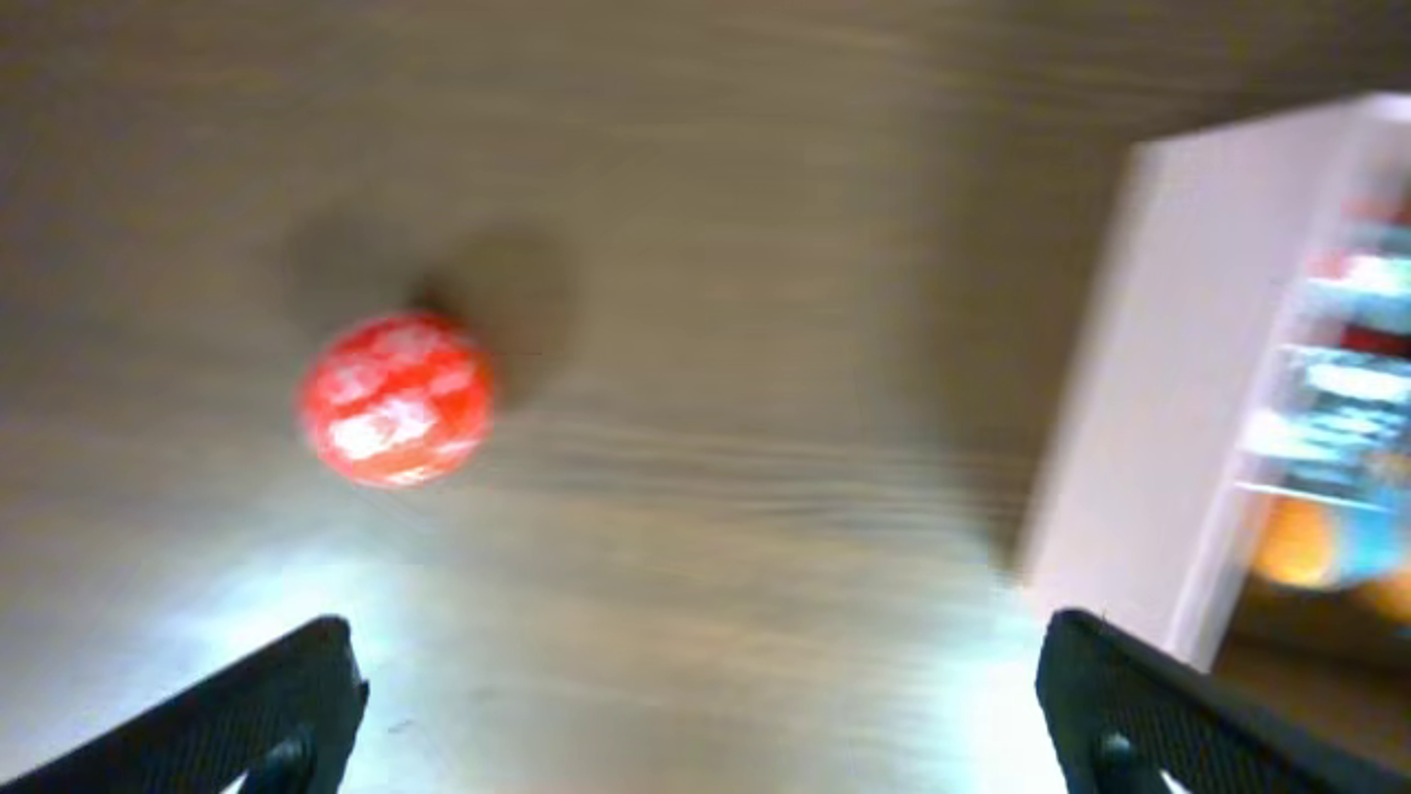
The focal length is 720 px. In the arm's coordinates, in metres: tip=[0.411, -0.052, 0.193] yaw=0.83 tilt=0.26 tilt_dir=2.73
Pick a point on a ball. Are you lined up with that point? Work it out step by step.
Ball: at (393, 395)
Where the gripper would land: (747, 377)
Gap right in the image ≈ -0.120 m
Gap up in the image ≈ 0.000 m
Image right, in the arm's axes = (cos(yaw), sin(yaw)) = (cos(0.83), sin(0.83)) = (0.675, 0.738)
Image up, in the arm's axes = (-sin(yaw), cos(yaw)) = (-0.738, 0.675)
Move = gap right × image right + gap up × image up = -0.120 × (0.675, 0.738) + 0.000 × (-0.738, 0.675) = (-0.081, -0.089) m
Goal = tip + move = (0.411, -0.052) + (-0.081, -0.089) = (0.330, -0.141) m
Length of the move = √((-0.081)² + (-0.089)²) = 0.120 m
Lined up (within 0.02 m)? 0.120 ≥ 0.02, so no
